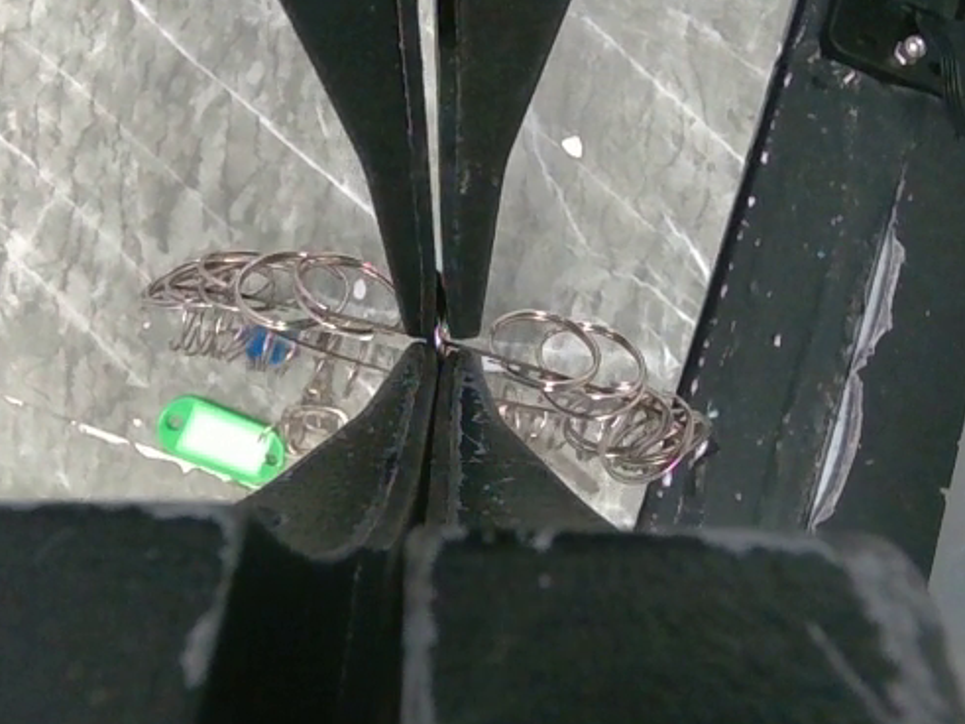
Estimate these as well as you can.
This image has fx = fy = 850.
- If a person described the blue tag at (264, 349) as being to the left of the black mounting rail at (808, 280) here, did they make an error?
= no
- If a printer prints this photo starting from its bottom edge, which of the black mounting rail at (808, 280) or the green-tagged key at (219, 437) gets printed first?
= the green-tagged key
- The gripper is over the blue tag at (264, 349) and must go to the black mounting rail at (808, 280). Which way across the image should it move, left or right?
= right
